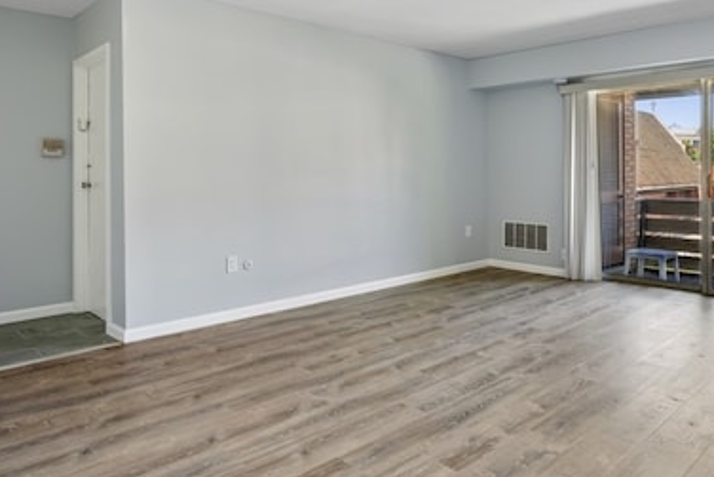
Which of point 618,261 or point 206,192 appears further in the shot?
point 618,261

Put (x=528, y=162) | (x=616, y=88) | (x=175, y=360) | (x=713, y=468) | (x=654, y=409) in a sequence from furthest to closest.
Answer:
(x=528, y=162) → (x=616, y=88) → (x=175, y=360) → (x=654, y=409) → (x=713, y=468)

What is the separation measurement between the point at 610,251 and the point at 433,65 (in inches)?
111

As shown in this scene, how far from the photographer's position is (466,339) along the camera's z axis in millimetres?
3934

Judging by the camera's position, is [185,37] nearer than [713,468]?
No

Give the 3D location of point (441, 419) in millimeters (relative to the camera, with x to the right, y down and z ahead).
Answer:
(424, 859, 2750)

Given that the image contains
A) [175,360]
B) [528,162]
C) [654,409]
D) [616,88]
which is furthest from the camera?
[528,162]

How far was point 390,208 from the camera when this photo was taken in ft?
18.6

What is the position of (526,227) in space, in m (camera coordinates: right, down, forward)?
(2.00, -0.14, 6.29)

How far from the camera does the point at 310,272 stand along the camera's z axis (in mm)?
5092

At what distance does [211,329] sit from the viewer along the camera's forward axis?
14.5 feet

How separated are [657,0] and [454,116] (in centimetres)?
269

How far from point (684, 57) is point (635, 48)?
0.47m

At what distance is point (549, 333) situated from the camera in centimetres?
398

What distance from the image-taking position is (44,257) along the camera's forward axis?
495cm

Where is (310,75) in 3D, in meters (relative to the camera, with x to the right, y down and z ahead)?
(-0.39, -1.46, 4.91)

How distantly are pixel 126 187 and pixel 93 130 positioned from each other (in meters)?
1.05

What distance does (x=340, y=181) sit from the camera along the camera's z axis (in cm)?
523

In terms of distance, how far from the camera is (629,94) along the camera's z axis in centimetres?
542

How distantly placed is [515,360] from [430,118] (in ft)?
10.6

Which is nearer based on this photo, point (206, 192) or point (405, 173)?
point (206, 192)

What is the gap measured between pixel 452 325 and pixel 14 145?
372cm

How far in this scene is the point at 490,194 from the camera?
6647mm
